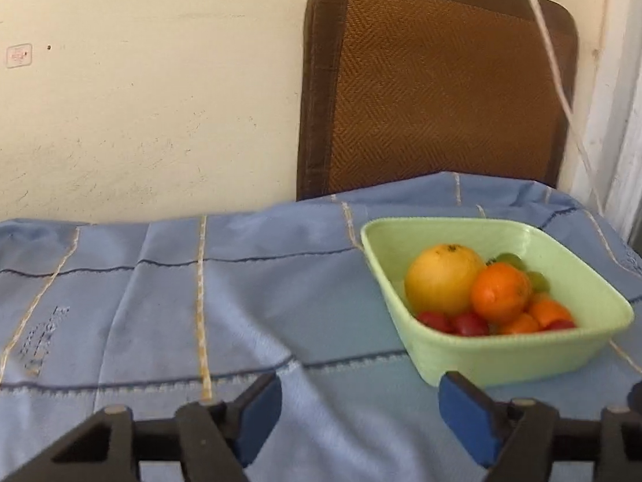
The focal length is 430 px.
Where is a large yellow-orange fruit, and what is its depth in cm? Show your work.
Location: (443, 280)
Edges: (443, 314), (445, 243)
Size in the image = sqrt((445 - 443)^2 + (314 - 243)^2) = 71 px
Actual size: about 5.0 cm
Depth = focal length * actual size / size in the image = 430 * 5.0 / 71 = 30.3 cm
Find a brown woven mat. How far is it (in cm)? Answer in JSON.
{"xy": [436, 85], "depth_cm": 45.5}
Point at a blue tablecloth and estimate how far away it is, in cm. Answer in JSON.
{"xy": [124, 300], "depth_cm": 30.9}
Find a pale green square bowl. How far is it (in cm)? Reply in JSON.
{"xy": [505, 357], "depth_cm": 23.6}
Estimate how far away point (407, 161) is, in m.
0.498
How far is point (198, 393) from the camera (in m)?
0.238
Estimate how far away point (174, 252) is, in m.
0.392
